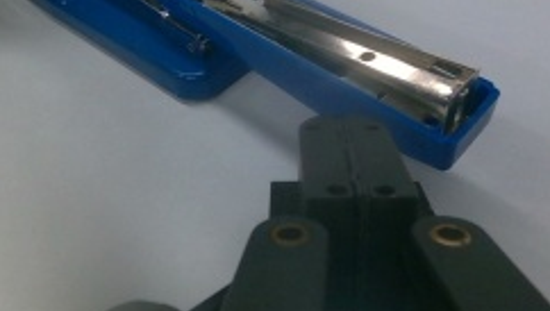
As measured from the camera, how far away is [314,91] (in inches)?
5.24

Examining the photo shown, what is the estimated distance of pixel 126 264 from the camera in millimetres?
135

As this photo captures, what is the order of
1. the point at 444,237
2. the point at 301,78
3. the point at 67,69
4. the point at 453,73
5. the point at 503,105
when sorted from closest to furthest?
the point at 444,237
the point at 453,73
the point at 301,78
the point at 503,105
the point at 67,69

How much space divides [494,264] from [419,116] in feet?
0.187

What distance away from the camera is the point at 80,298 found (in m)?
0.130

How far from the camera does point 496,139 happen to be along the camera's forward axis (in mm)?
150

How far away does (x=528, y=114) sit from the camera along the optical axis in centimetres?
15.6

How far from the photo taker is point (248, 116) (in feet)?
0.536

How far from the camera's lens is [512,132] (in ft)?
0.497

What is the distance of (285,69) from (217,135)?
3.6cm

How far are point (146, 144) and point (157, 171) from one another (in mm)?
12

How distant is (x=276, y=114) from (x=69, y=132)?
68mm

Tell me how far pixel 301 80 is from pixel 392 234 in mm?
69

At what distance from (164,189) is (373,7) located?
0.366ft

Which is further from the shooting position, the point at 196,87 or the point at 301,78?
the point at 196,87

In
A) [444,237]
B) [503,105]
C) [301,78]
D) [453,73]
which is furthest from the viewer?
[503,105]

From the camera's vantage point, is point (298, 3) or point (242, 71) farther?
point (242, 71)

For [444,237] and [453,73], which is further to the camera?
[453,73]

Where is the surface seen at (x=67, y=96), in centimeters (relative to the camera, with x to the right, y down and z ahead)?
(-7.3, -2.1, 17.5)

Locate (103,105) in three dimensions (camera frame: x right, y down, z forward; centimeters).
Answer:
(-5.9, -1.7, 17.1)

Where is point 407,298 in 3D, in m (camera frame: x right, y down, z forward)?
(0.020, 0.021, 0.075)

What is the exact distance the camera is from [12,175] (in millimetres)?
156

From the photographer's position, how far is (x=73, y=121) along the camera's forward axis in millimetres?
168
